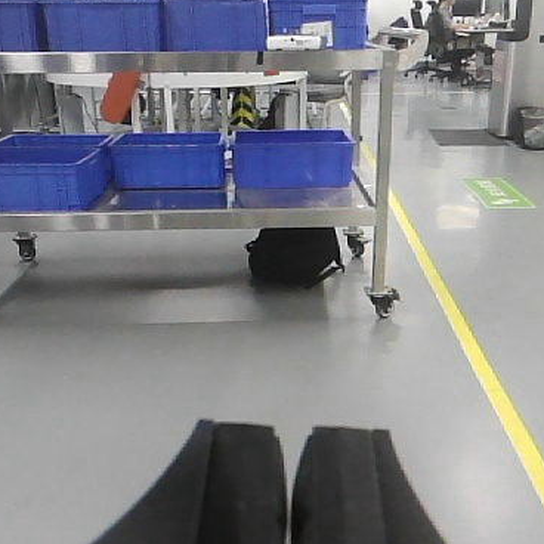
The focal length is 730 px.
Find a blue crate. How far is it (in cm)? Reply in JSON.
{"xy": [269, 158], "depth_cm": 266.7}
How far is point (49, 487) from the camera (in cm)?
163.2
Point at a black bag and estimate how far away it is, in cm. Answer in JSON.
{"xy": [290, 257], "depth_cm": 274.1}
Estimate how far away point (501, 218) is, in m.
3.609
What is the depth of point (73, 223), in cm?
235.4
